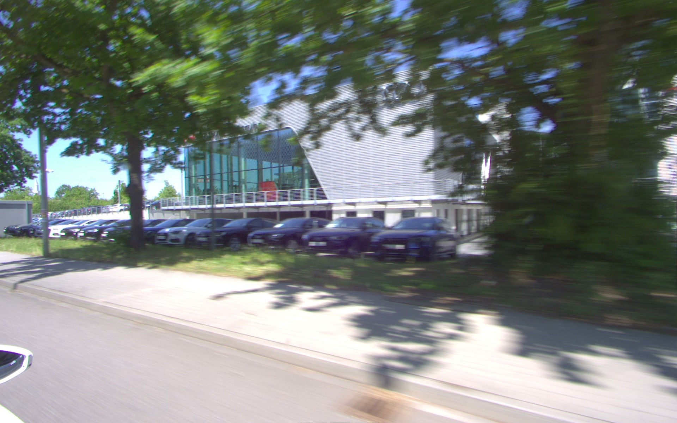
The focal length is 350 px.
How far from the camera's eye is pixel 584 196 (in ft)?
16.9

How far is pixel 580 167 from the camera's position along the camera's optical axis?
513 centimetres

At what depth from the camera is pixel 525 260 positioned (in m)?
5.84

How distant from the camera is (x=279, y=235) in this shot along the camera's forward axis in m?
12.5

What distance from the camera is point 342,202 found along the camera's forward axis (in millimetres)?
27103

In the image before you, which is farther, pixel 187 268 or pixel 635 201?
pixel 187 268

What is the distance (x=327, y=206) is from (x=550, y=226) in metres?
24.8

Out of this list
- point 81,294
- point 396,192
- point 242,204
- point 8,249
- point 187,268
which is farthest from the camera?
point 242,204

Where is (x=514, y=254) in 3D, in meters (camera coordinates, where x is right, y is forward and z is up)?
(3.07, 6.05, -0.61)

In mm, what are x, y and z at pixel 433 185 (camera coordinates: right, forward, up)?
(6830, 24917, 2222)

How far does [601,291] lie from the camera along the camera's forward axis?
475 cm

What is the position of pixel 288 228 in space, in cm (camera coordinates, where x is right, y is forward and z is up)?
(-195, 1333, -39)

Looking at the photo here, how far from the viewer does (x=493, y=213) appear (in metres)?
6.86

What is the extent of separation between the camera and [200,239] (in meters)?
13.9

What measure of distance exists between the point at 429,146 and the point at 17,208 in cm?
3285

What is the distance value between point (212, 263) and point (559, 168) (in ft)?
26.4

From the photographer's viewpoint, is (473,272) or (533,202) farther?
(473,272)

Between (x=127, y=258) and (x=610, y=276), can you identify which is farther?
(x=127, y=258)

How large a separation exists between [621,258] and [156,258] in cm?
1086

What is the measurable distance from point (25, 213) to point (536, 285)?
3678 cm

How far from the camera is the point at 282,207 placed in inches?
1290

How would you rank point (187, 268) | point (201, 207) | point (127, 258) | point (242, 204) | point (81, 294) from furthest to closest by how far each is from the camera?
1. point (201, 207)
2. point (242, 204)
3. point (127, 258)
4. point (187, 268)
5. point (81, 294)

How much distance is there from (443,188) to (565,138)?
21463 mm
